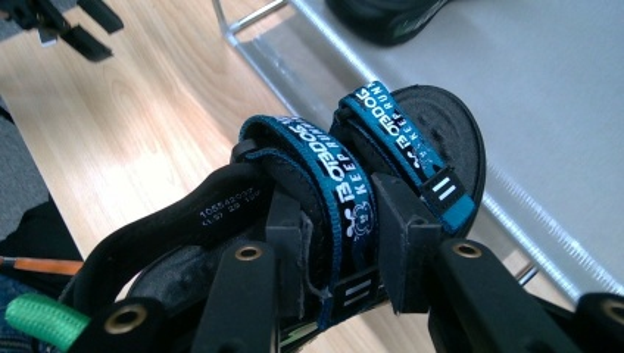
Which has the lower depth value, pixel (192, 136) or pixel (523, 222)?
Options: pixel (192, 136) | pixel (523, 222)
pixel (523, 222)
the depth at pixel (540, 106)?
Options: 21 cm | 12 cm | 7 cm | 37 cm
21 cm
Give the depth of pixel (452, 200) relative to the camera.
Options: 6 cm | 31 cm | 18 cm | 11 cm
11 cm
